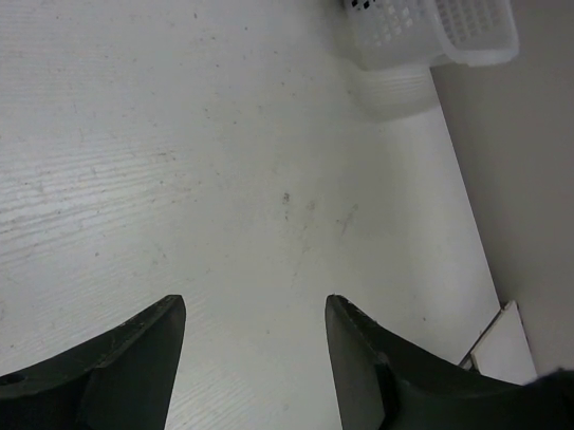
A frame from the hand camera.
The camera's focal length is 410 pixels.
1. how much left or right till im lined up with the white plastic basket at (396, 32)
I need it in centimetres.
13.9 centimetres right
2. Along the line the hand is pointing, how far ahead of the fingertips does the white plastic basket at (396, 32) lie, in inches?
14.4 inches
